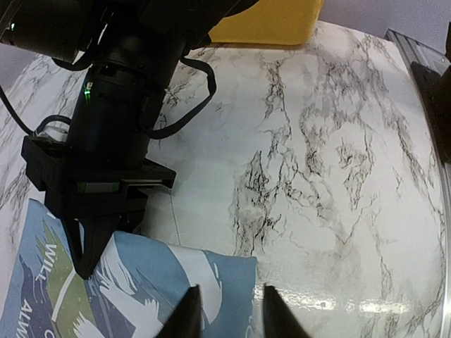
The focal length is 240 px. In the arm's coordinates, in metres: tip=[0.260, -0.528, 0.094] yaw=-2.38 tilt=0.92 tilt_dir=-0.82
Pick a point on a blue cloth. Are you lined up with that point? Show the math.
Blue cloth: pixel (143, 276)
Going straight down, the gripper lands at: (232, 294)
Gap right in the picture ≈ -0.059 m
Gap up in the picture ≈ 0.011 m
Picture right, in the arm's axes = (cos(yaw), sin(yaw)) = (cos(-2.38), sin(-2.38)) = (-0.724, -0.690)
Picture up, in the arm's axes = (-sin(yaw), cos(yaw)) = (0.690, -0.724)
Move = gap right × picture right + gap up × picture up = -0.059 × (-0.724, -0.690) + 0.011 × (0.690, -0.724) = (0.050, 0.033) m
Goal = tip + move = (0.260, -0.528) + (0.050, 0.033) = (0.310, -0.495) m
Distance to move = √(0.050² + 0.033²) = 0.060 m
Lined up (within 0.02 m)? 0.060 ≥ 0.02, so no
